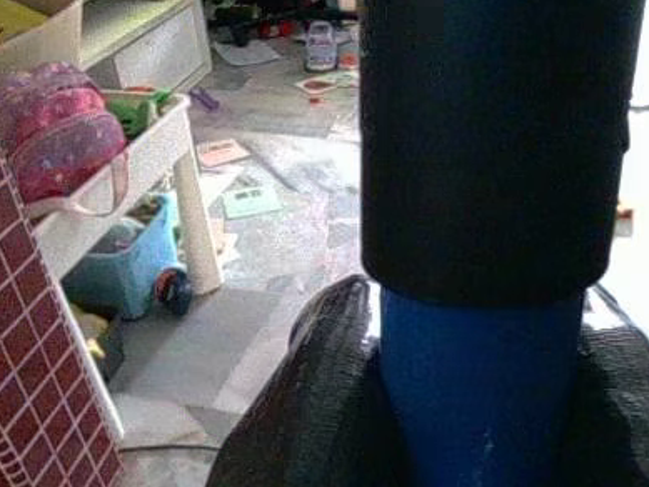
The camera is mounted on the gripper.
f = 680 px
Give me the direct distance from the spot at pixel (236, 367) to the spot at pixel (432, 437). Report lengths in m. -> roughly 1.125 meters
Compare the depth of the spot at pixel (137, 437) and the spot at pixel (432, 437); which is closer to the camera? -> the spot at pixel (432, 437)
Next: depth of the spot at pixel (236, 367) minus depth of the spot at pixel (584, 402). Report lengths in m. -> roughly 1.097 meters
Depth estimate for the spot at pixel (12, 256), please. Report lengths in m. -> roughly 0.768 meters
